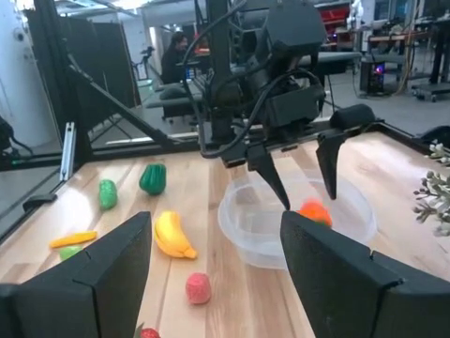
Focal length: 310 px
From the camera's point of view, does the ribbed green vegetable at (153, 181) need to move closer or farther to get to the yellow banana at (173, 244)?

Closer

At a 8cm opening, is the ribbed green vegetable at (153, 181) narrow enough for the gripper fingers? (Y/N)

Y

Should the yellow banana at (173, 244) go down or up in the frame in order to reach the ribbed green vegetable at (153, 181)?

Up

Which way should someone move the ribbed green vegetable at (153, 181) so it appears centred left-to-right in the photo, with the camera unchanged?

Right

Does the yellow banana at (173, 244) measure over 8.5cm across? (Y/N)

N

